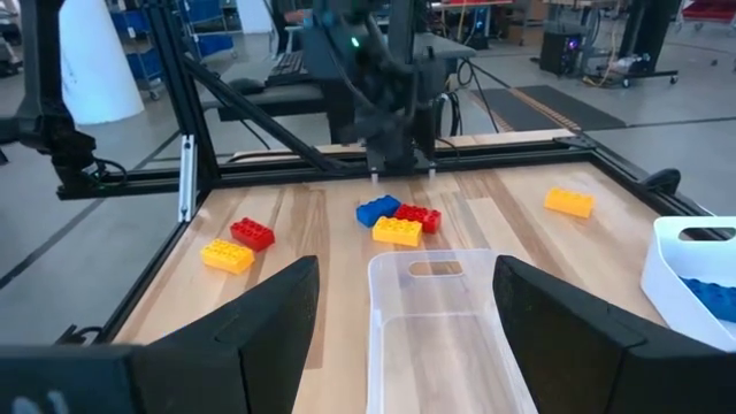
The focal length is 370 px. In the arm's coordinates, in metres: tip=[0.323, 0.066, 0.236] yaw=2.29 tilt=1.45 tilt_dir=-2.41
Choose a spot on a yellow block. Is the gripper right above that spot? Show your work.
Yellow block: pixel (395, 230)
Spot straight below the gripper: below the image
Gap right in the image ≈ 0.000 m
Gap up in the image ≈ 0.359 m
Image right, in the arm's axes = (cos(yaw), sin(yaw)) = (cos(2.29), sin(2.29)) = (-0.659, 0.752)
Image up, in the arm's axes = (-sin(yaw), cos(yaw)) = (-0.752, -0.659)
Move = gap right × image right + gap up × image up = 0.000 × (-0.659, 0.752) + 0.359 × (-0.752, -0.659) = (-0.270, -0.237) m
Goal = tip + move = (0.323, 0.066) + (-0.270, -0.237) = (0.053, -0.171) m
Length of the move = √((-0.270)² + (-0.237)²) = 0.359 m
Lined up (within 0.02 m)? 0.359 ≥ 0.02, so no
